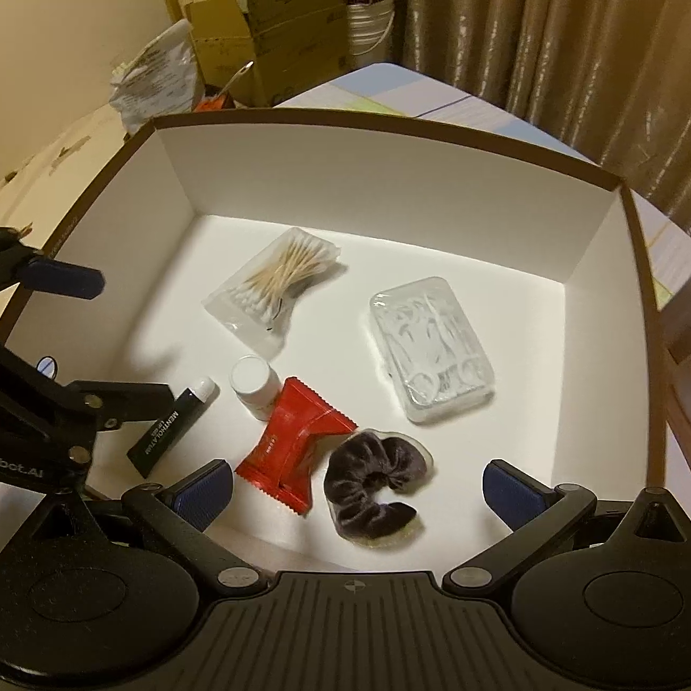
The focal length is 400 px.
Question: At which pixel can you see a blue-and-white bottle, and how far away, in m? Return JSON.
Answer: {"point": null, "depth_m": null}

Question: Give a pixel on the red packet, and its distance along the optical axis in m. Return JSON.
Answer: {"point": [297, 441], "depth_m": 0.22}

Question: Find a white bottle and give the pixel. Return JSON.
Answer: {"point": [254, 385]}

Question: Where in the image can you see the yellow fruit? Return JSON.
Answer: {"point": null}

